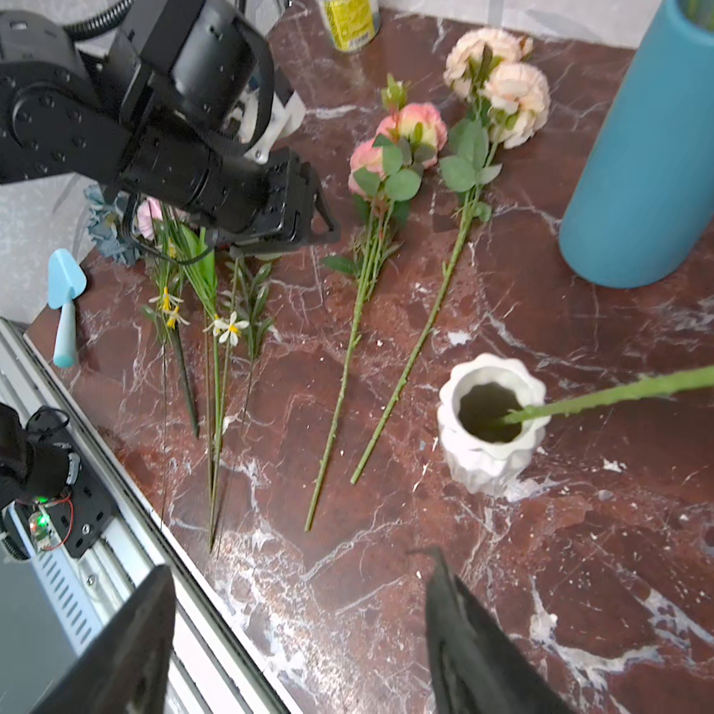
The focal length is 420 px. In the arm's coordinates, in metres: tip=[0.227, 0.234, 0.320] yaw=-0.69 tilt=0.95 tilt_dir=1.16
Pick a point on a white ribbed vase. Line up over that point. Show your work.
White ribbed vase: at (492, 420)
Where the gripper would land: (428, 561)
Error right in the picture ~ 0.058 m
Error up in the picture ~ 0.074 m
Picture right, in the arm's axes = (cos(yaw), sin(yaw)) = (cos(-0.69), sin(-0.69)) = (0.771, -0.637)
Picture up, in the arm's axes = (-sin(yaw), cos(yaw)) = (0.637, 0.771)
Move = error right * picture right + error up * picture up = 0.058 * (0.771, -0.637) + 0.074 * (0.637, 0.771) = (0.092, 0.020) m
Target = tip + move = (0.227, 0.234) + (0.092, 0.020) = (0.319, 0.254) m
Distance to move = sqrt(0.092**2 + 0.020**2) = 0.094 m
Lined up already (within 0.02 m)? 0.094 >= 0.02, so no
